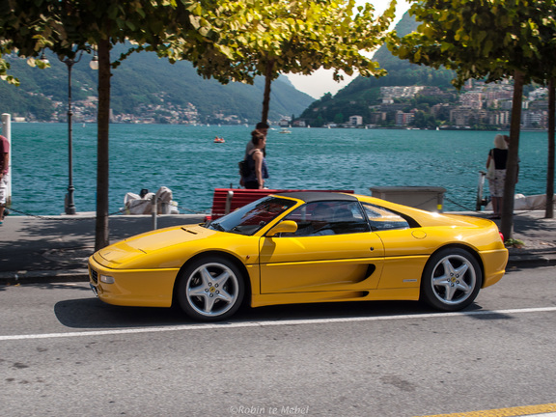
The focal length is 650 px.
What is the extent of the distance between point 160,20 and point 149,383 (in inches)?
219

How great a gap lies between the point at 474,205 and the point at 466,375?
3015 centimetres

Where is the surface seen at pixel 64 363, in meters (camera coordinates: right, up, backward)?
(-1.70, -1.23, -5.15)

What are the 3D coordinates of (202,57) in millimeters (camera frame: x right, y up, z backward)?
(-1263, 2516, -10803)

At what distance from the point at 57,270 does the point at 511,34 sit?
756 cm

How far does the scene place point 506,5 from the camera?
9622mm

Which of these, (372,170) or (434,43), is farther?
(372,170)

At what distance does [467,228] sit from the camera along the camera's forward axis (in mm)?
7408

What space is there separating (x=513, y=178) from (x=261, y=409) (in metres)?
8.94

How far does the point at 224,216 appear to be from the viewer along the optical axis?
25.1ft

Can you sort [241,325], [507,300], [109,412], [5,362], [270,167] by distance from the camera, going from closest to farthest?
1. [109,412]
2. [5,362]
3. [241,325]
4. [507,300]
5. [270,167]

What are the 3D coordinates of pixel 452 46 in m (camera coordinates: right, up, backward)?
(2.84, 2.63, -10.63)

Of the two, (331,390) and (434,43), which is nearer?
(331,390)

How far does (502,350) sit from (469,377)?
0.88 meters

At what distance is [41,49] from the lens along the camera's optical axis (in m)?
9.75

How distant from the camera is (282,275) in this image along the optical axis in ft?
21.6

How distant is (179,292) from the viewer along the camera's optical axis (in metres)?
6.38

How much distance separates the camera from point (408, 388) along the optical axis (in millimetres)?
4753

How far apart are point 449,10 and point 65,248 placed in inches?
292

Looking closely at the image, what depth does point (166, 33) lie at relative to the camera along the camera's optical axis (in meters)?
8.92

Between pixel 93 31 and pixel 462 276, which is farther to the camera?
pixel 93 31

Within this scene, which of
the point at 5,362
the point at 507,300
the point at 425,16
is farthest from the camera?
the point at 425,16

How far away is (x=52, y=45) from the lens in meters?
9.51
